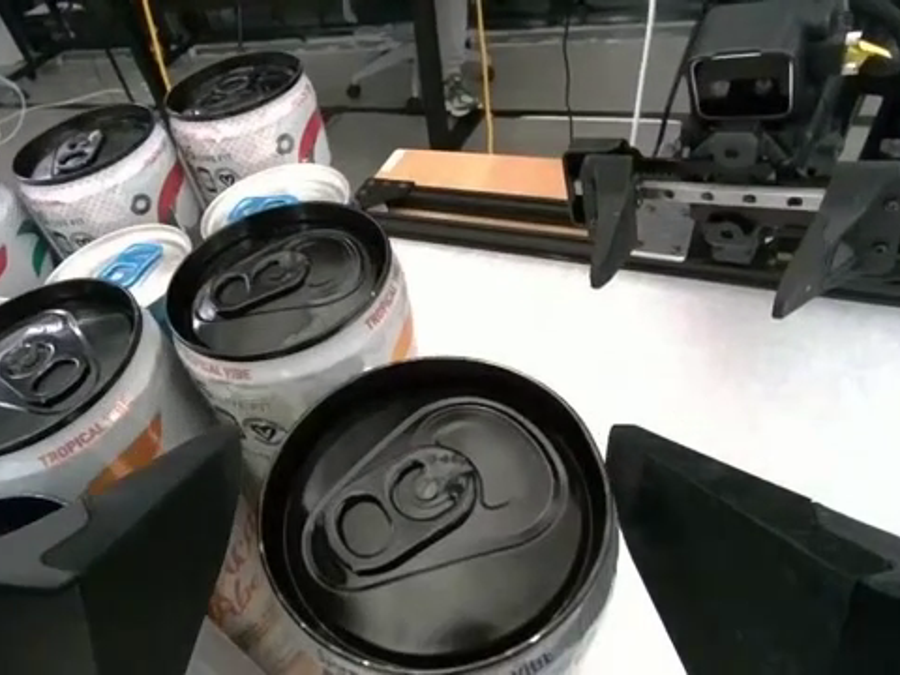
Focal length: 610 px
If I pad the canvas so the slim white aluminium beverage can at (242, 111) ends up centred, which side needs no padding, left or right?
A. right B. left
A
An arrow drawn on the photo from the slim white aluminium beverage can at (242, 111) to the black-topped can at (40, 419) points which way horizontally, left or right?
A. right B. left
B
